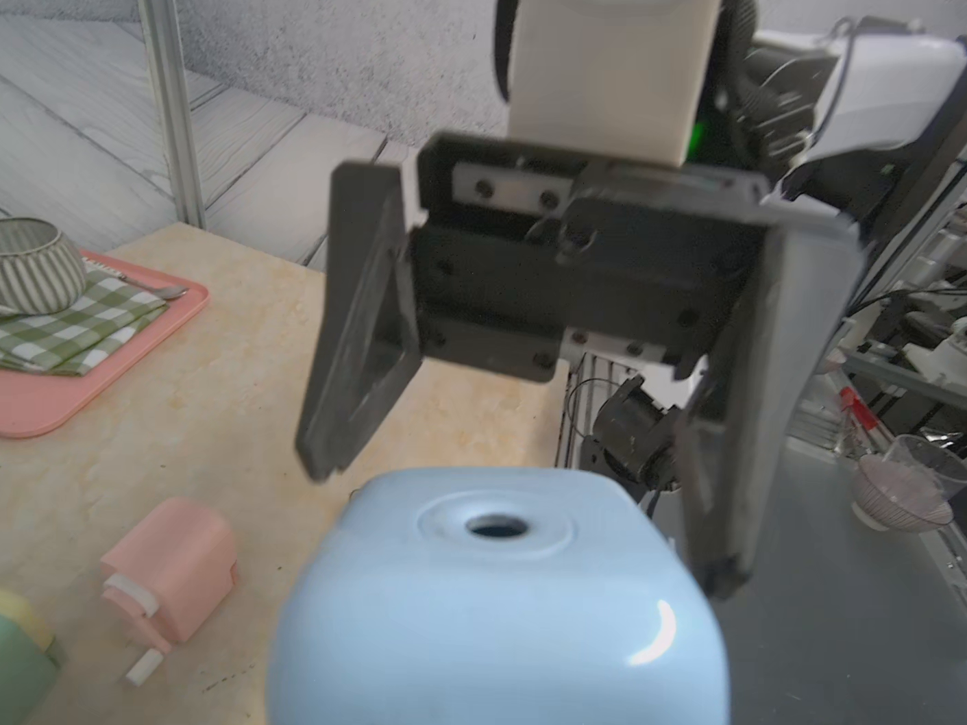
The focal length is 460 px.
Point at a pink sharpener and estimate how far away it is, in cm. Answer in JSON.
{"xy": [170, 569], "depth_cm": 29.8}
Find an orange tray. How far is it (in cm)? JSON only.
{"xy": [5, 403], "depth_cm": 43.5}
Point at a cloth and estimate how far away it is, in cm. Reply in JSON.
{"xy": [60, 343], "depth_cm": 48.2}
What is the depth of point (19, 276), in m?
0.474
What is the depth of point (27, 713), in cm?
28.6
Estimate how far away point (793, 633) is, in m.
0.472
